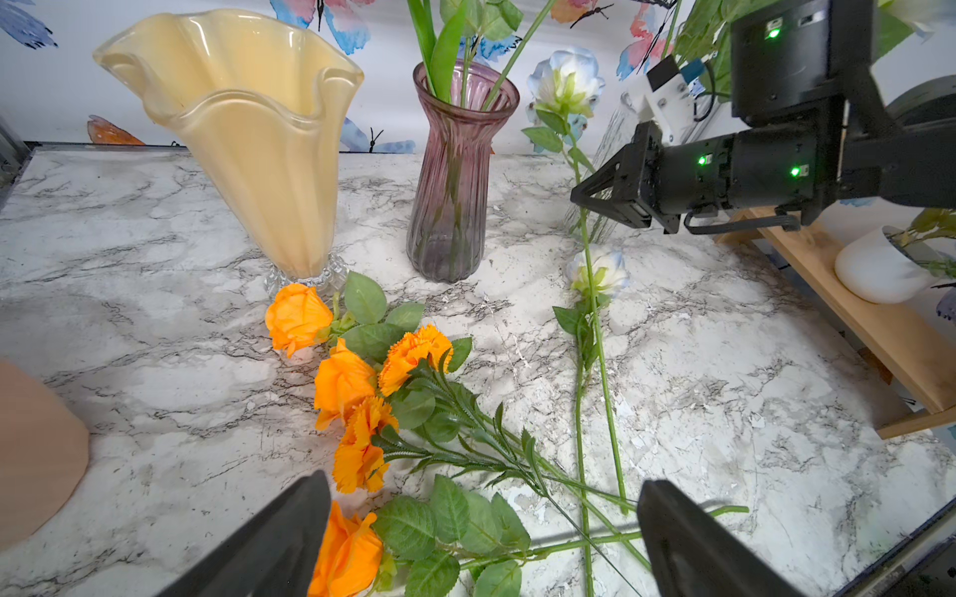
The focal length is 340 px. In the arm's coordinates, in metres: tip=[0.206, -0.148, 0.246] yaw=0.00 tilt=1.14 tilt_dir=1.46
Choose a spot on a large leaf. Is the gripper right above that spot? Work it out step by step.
Large leaf: pixel (449, 502)
Going straight down, the gripper lands at: (423, 551)
Offset right in the image ≈ 0.019 m
Offset up in the image ≈ 0.033 m
Image right, in the arm's axes = (cos(yaw), sin(yaw)) = (cos(0.00), sin(0.00)) = (1.000, 0.000)
Image up, in the arm's axes = (-sin(yaw), cos(yaw)) = (0.000, 1.000)
Move = offset right · image right + offset up · image up = 0.019 · (1.000, 0.000) + 0.033 · (0.000, 1.000) = (0.019, 0.033) m
Target = tip + move = (0.206, -0.148) + (0.019, 0.033) = (0.225, -0.115) m
Distance to move = √(0.019² + 0.033²) = 0.038 m
Lined up (within 0.02 m)? 0.038 ≥ 0.02, so no
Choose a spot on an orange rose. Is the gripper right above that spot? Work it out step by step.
Orange rose: pixel (297, 316)
Going straight down, the gripper lands at: (423, 551)
Offset right in the image ≈ -0.142 m
Offset up in the image ≈ 0.175 m
Image right, in the arm's axes = (cos(yaw), sin(yaw)) = (cos(0.00), sin(0.00)) = (1.000, 0.000)
Image up, in the arm's axes = (-sin(yaw), cos(yaw)) = (0.000, 1.000)
Move = offset right · image right + offset up · image up = -0.142 · (1.000, 0.000) + 0.175 · (0.000, 1.000) = (-0.142, 0.175) m
Target = tip + move = (0.206, -0.148) + (-0.142, 0.175) = (0.064, 0.027) m
Distance to move = √((-0.142)² + 0.175²) = 0.225 m
Lined up (within 0.02 m)? 0.225 ≥ 0.02, so no
